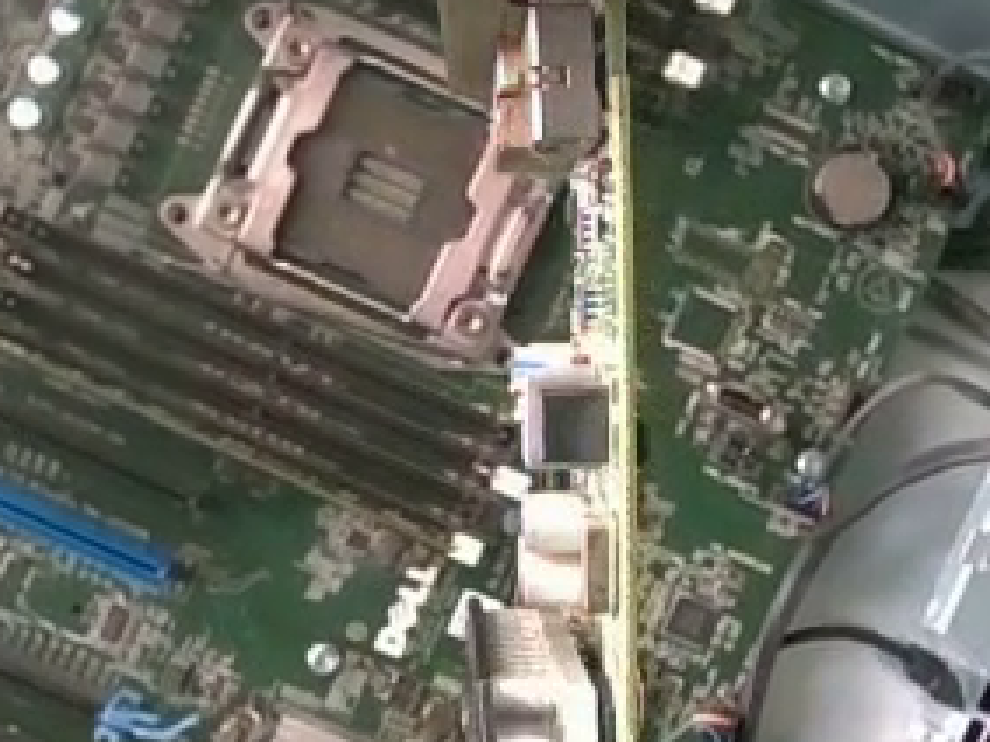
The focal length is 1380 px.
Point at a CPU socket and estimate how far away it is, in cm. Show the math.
Position in the image: (358, 201)
Opposite edges: (236, 127), (530, 250)
Apparent span = √((530 - 236)² + (250 - 127)²) = 319 px
True span ≈ 8.4 cm
Depth = focal length · true span / apparent span = 1380 · 8.4 / 319 = 36.3 cm
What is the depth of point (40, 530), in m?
0.359
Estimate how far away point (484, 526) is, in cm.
36.4
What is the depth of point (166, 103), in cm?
36.3
